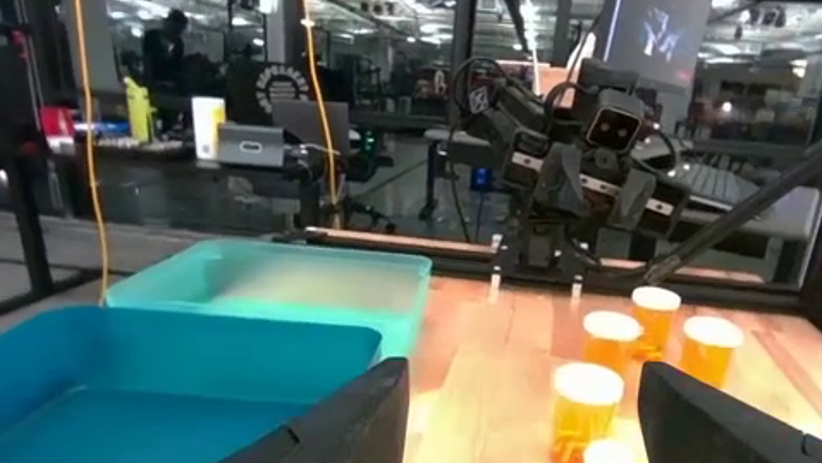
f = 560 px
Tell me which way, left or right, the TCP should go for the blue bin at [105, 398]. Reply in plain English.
Relative to my fingers, the blue bin at [105, 398] is on my left.
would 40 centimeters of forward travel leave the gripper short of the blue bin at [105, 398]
Nope.
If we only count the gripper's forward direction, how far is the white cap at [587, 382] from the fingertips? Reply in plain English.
Measured along the approach axis, the fingertips are short of the white cap at [587, 382] by 24 centimeters.
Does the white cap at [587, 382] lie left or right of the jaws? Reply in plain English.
Relative to my fingers, the white cap at [587, 382] is on my right.
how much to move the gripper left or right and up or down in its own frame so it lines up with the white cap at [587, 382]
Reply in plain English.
The alignment correction needed for the white cap at [587, 382] in the end effector's frame is 6 centimeters to the right and 13 centimeters down.
